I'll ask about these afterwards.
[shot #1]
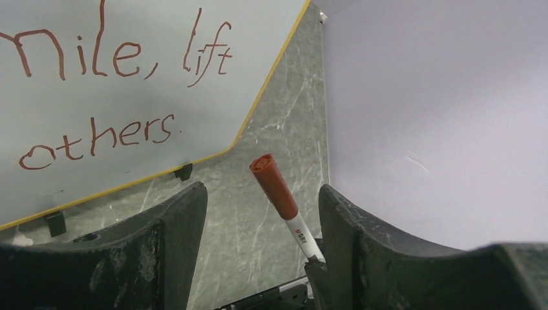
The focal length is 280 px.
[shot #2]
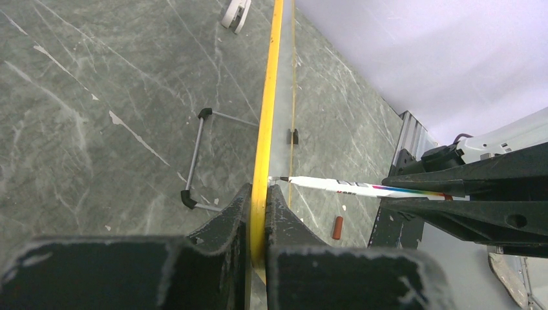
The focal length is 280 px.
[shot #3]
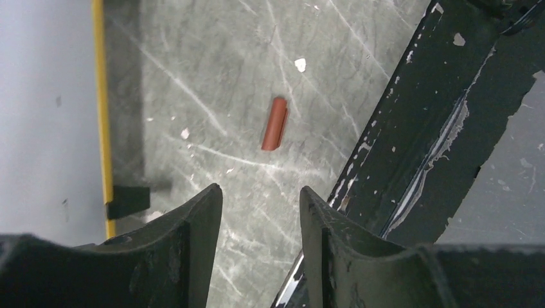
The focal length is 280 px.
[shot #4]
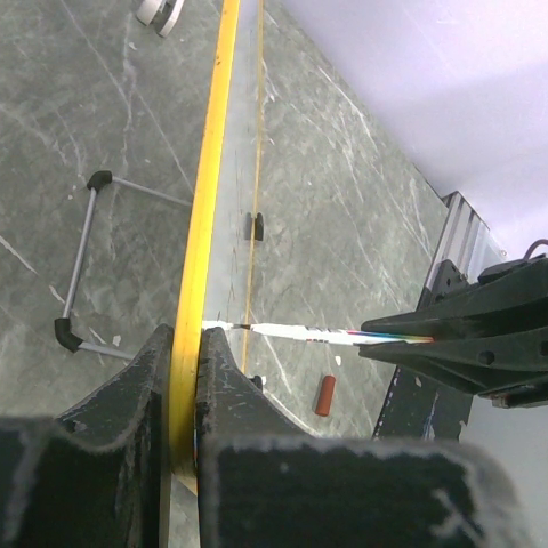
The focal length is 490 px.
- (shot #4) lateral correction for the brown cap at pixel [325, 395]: Right.
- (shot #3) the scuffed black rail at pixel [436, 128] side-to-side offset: 0.148 metres right.
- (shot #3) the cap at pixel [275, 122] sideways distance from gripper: 0.008 metres right.
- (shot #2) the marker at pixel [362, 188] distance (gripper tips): 0.096 metres.
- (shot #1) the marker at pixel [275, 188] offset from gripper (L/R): 0.007 metres right.
